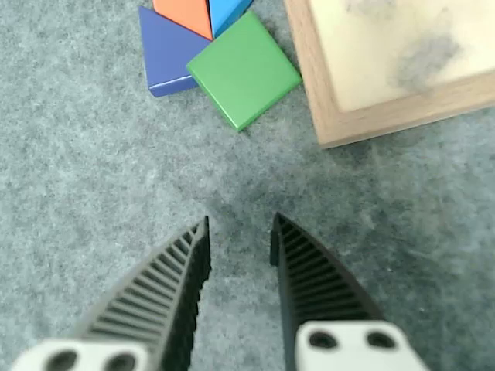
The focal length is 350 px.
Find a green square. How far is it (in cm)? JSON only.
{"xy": [243, 69], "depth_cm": 14.3}
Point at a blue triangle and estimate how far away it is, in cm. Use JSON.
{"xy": [171, 45], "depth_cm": 16.0}
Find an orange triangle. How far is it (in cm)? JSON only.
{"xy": [189, 13], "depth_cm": 16.1}
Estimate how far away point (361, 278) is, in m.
0.133
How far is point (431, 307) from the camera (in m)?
0.125
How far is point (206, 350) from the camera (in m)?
0.144
